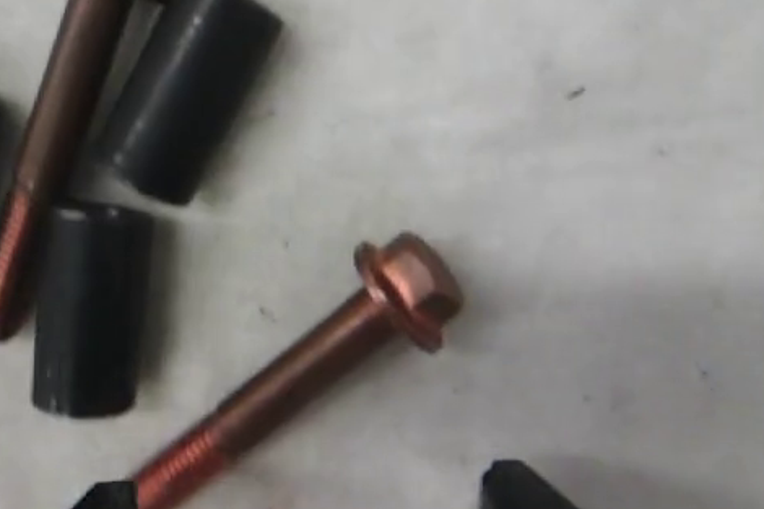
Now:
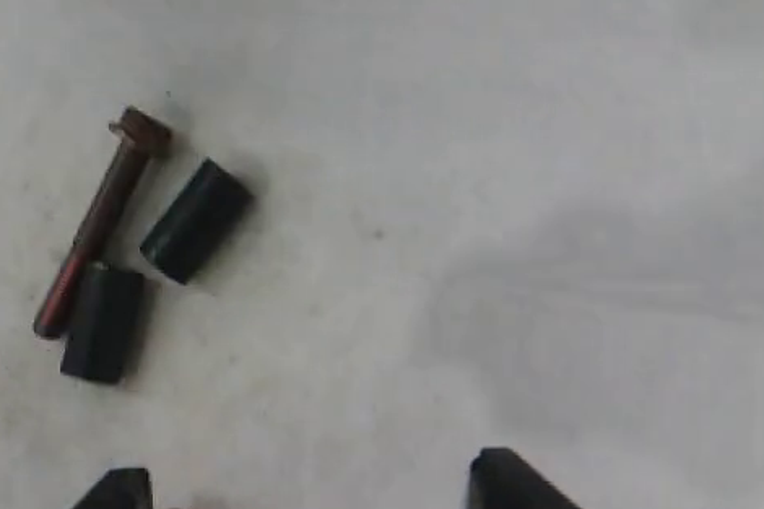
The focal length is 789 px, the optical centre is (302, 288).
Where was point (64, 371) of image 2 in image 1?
[38, 404]
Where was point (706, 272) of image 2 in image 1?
out of view
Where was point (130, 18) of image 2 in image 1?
out of view
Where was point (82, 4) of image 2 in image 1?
out of view
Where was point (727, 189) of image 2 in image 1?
out of view
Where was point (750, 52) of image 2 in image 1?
out of view
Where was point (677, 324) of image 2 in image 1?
out of view
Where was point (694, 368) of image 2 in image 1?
out of view
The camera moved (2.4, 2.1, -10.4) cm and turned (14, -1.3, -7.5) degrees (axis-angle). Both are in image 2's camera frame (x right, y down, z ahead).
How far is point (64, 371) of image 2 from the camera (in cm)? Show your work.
Match in image 1: (38, 404)
Lens distortion: small
Corrected for the turn = (38, 404) rotated by (-14, 1.3, 7.5) degrees = (15, 573)
Shift in y = 573 - 371 = 202 px
Pixels from centre = 573 - 288 = 285 px
Depth = (focal length * move down - pixels from centre * move ahead) / shift = (789 * 2.1 - 285 * (-10.4)) / 202 = (1656.9 - (-2964)) / 202 = 4620.9 / 202 = 22.9 cm
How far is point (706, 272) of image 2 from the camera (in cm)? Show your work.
Match in image 1: out of view, so can't triangulate
Depth by eye: about 20.5 cm
